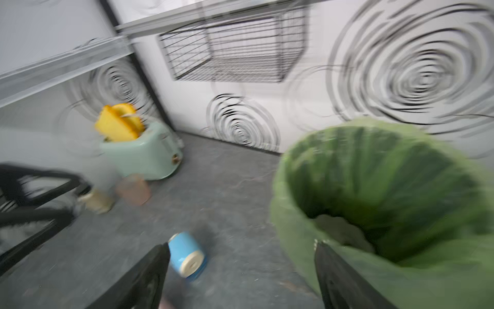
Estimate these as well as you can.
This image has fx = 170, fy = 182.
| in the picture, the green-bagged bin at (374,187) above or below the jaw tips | above |
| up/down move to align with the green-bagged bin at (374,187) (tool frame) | 85 millimeters down |
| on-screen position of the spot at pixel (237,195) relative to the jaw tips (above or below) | above |
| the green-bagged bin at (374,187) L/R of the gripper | right |
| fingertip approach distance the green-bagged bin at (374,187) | 171 millimeters |
